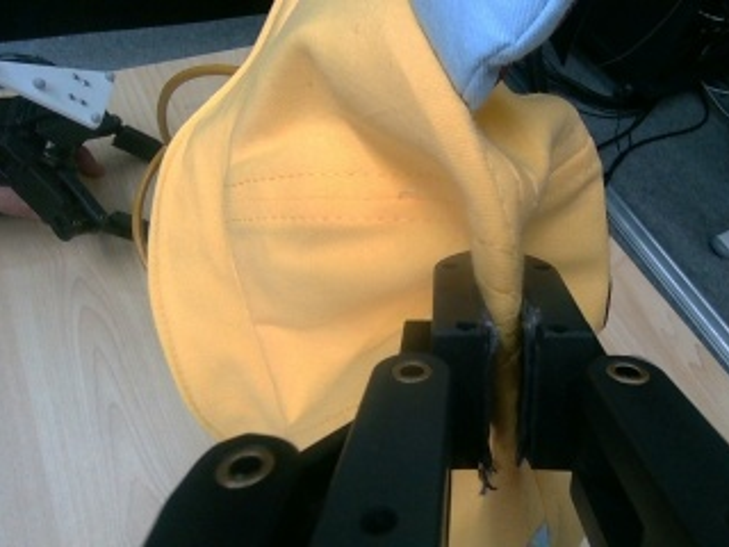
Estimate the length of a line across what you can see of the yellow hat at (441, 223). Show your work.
Actual size ≈ 15.9 cm
Edges: (151, 223), (604, 223)
Apparent size = 604 − 151 = 453 px
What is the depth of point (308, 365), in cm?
15.5
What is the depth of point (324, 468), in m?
0.066
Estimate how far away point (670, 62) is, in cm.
159.5
